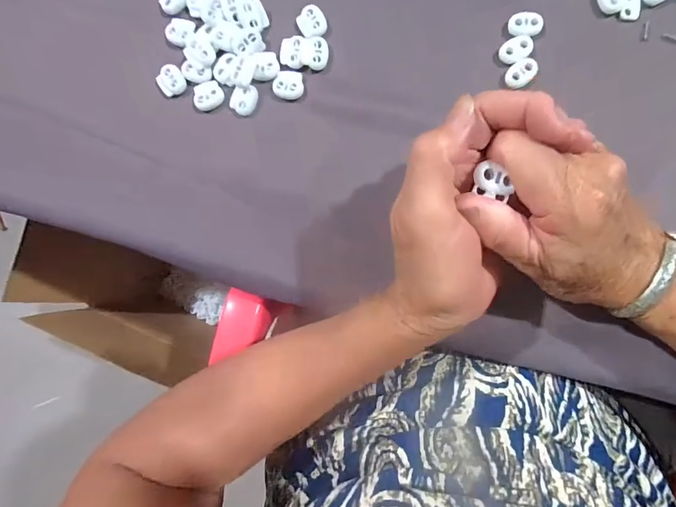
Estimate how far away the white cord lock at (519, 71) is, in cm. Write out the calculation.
Edge pixels: (506, 86), (536, 61)
Real size ≈ 2.6 cm
Apparent size = √((536 - 506)² + (86 - 61)²) = 39 px
Focal length ≈ 380 px
Depth = focal length × real size / apparent size = 380 × 2.6 / 39 = 25.3 cm
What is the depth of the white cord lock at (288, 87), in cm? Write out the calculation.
Edge pixels: (272, 85), (304, 85)
Real size ≈ 2.3 cm
Apparent size = 304 - 272 = 32 px
Depth = focal length × real size / apparent size = 380 × 2.3 / 32 = 27.3 cm
